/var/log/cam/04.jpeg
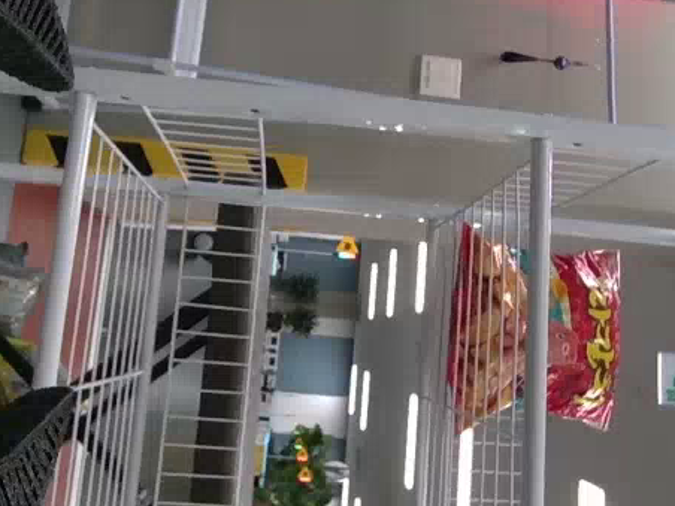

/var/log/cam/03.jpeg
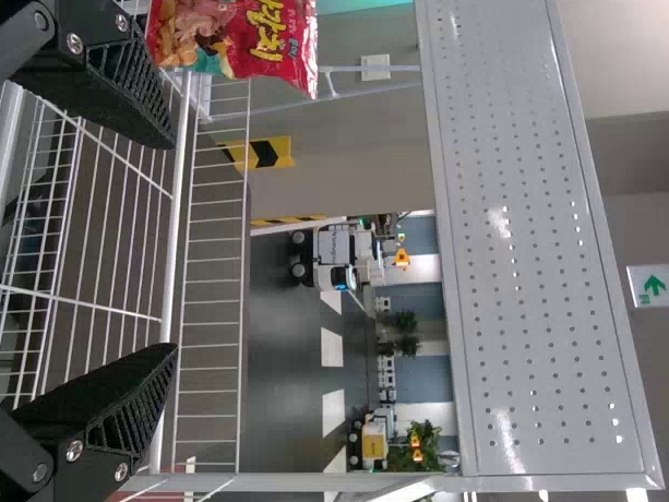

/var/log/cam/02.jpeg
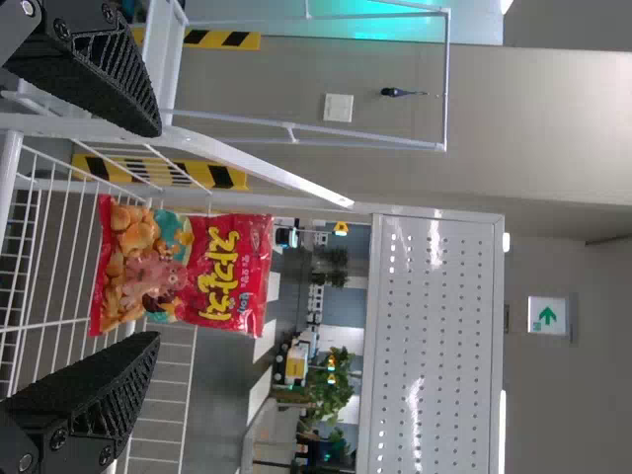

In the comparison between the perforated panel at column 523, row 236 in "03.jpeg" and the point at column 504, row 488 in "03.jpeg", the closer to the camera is the point at column 504, row 488 in "03.jpeg".
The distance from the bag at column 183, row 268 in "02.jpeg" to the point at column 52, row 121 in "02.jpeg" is 0.7 feet.
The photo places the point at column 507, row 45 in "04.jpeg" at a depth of 5.7 feet.
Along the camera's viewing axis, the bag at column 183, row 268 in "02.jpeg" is 1.6 feet out.
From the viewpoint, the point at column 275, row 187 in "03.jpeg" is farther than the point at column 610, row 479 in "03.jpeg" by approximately 5.4 feet.
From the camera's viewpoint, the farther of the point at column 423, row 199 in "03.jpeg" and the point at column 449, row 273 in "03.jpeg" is the point at column 423, row 199 in "03.jpeg".
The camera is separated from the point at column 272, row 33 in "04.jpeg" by 5.5 feet.
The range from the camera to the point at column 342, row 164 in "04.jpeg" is 5.4 feet.
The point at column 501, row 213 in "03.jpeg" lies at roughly 1.7 feet from the camera.
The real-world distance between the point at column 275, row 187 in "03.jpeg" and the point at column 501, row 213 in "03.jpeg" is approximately 5.4 feet.
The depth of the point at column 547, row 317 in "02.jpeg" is 7.8 feet.
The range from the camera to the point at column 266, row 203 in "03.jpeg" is 7.5 feet.
